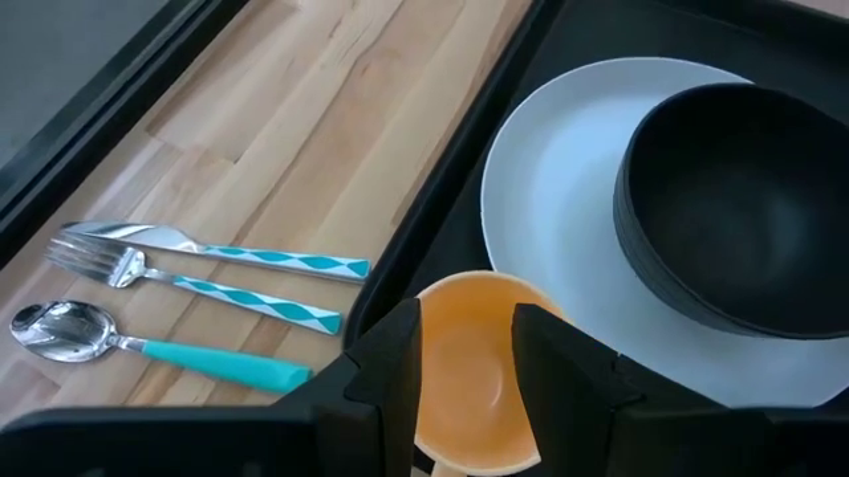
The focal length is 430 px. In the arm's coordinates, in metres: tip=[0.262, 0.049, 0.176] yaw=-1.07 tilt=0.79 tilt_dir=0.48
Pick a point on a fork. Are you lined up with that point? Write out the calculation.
Fork: at (128, 269)
Going straight down, the gripper lands at: (441, 391)
Offset right in the image: about -0.217 m
Offset up in the image: about 0.081 m
Image right, in the arm's axes = (cos(yaw), sin(yaw)) = (cos(-1.07), sin(-1.07)) = (0.480, -0.877)
Image up, in the arm's axes = (-sin(yaw), cos(yaw)) = (0.877, 0.480)
Move = offset right * image right + offset up * image up = -0.217 * (0.480, -0.877) + 0.081 * (0.877, 0.480) = (-0.033, 0.229) m
Target = tip + move = (0.262, 0.049) + (-0.033, 0.229) = (0.229, 0.278) m
Length of the move = sqrt((-0.033)^2 + 0.229^2) = 0.231 m
Lined up (within 0.02 m)? 0.231 >= 0.02, so no
